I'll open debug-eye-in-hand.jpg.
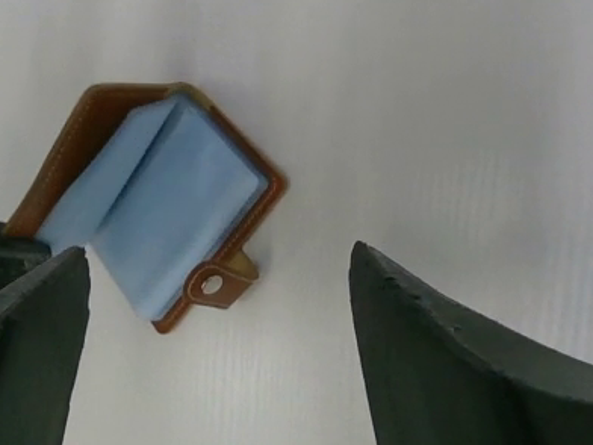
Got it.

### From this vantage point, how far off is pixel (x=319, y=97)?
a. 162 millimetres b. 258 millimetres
b. 258 millimetres

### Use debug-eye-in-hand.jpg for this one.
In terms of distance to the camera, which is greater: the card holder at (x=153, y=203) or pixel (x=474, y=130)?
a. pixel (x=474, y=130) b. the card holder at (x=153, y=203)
b. the card holder at (x=153, y=203)

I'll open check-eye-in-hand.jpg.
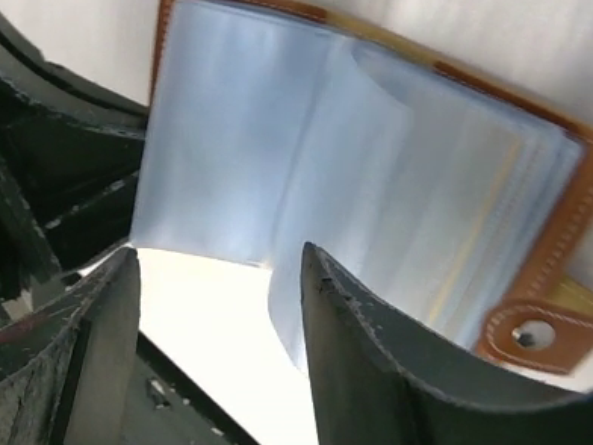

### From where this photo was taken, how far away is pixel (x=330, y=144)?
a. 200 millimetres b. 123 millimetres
a. 200 millimetres

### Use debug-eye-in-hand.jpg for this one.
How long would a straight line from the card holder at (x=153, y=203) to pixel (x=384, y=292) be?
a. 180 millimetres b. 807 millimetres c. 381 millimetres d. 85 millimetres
a. 180 millimetres

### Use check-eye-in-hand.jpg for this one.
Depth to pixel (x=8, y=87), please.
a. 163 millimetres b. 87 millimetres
a. 163 millimetres

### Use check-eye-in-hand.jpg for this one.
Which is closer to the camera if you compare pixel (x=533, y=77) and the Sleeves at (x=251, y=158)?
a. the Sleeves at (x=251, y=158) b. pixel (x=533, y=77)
b. pixel (x=533, y=77)

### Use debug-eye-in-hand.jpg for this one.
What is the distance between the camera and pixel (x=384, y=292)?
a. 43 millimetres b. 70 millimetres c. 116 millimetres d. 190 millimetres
c. 116 millimetres

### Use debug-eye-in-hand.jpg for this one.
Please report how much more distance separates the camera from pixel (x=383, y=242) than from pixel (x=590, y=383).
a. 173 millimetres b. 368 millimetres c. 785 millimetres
a. 173 millimetres

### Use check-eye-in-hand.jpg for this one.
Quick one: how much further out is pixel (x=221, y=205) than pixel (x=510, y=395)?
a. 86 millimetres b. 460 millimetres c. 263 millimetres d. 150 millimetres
d. 150 millimetres

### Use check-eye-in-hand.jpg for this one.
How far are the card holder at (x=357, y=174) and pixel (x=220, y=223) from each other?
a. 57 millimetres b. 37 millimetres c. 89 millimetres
a. 57 millimetres

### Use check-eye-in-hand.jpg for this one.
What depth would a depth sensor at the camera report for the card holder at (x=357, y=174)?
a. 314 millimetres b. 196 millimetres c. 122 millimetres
b. 196 millimetres

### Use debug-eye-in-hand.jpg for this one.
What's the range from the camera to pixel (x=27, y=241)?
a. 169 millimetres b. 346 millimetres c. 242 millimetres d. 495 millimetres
c. 242 millimetres

